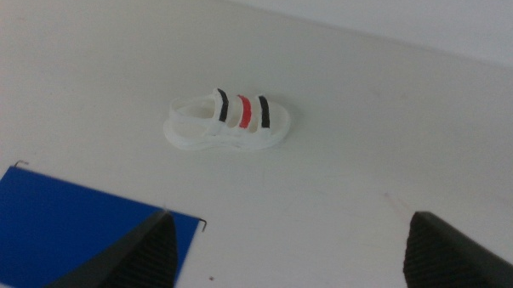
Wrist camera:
**Question:** How far sideways must you move the gripper to be aligned with the shoe at (227, 121)? Round it.
**Answer:** Left by 5 centimetres.

**Question:** How much further along its pointing direction must the tool tip go to reach the level of the shoe at (227, 121)? Round it.
**Answer:** 27 centimetres.

